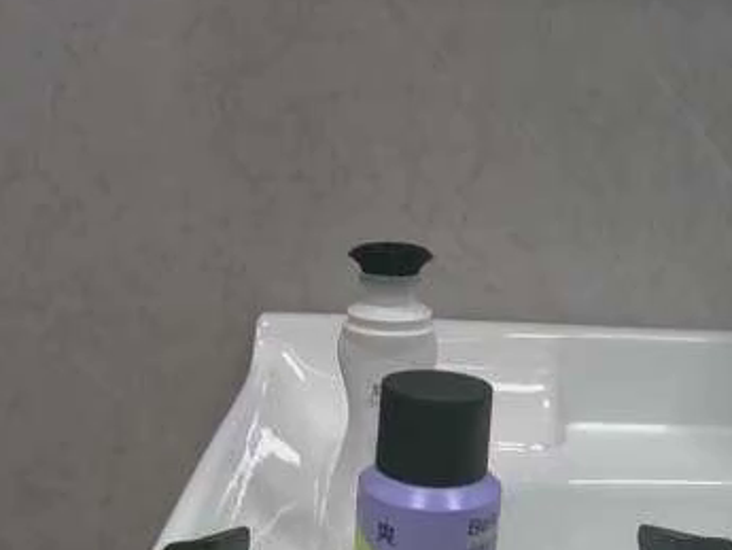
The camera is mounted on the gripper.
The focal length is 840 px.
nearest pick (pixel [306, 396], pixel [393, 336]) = pixel [393, 336]
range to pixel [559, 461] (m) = 0.527
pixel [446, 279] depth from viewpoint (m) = 0.603
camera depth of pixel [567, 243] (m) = 0.599
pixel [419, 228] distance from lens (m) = 0.598
